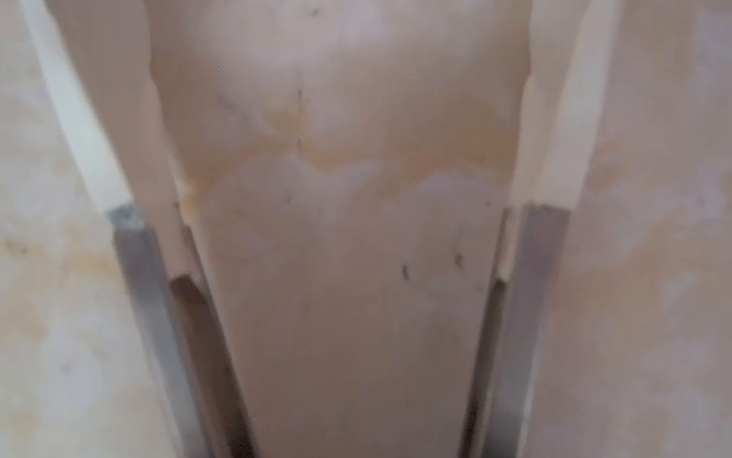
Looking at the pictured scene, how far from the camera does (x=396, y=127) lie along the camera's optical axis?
0.096 m

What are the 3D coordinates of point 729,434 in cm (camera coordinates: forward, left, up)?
(9.5, -7.3, -3.9)

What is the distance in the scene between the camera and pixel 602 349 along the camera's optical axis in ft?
0.313

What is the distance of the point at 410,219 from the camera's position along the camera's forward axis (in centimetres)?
9.6

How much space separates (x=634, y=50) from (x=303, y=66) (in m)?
0.065

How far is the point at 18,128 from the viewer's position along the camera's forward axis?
0.312 ft

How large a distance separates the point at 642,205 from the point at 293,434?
0.082 meters

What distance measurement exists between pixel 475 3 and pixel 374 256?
50 mm

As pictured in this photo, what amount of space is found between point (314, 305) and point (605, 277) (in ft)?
0.192

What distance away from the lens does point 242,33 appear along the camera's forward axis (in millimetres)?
96

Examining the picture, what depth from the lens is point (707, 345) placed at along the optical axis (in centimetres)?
9.6

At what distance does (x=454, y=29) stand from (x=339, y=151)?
0.031 m

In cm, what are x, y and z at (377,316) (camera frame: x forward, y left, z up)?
(9.5, -0.2, -1.7)

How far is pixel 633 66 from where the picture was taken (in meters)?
0.097

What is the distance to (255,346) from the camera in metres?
0.094

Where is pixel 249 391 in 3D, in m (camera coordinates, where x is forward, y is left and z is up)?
(0.094, 0.024, -0.032)

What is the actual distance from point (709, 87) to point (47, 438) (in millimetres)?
149

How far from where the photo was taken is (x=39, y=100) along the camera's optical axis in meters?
0.095
